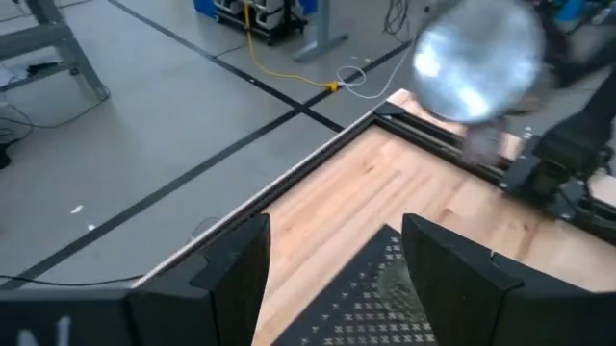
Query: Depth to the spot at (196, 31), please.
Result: About 3353 mm
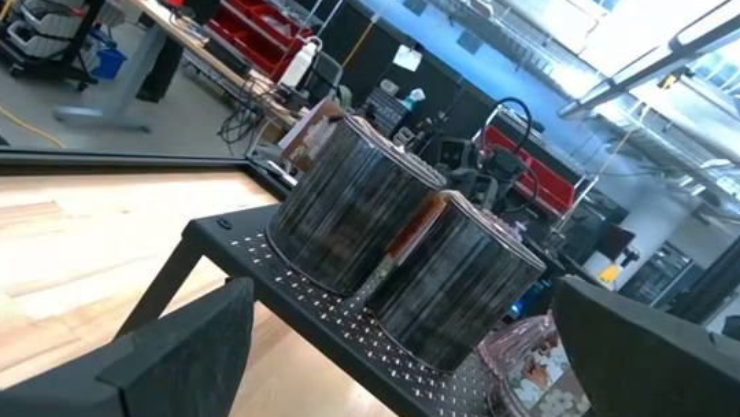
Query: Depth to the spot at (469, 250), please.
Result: About 257 mm
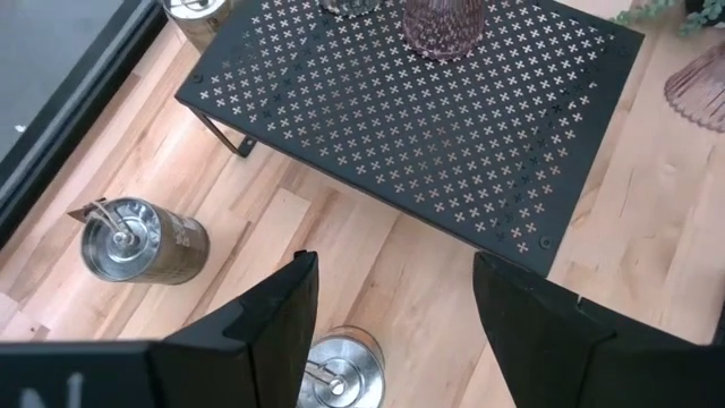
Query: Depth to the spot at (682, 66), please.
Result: About 432 mm
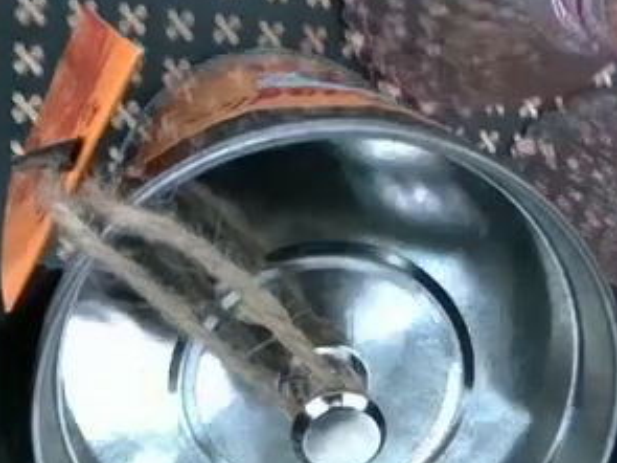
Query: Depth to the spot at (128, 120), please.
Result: About 157 mm
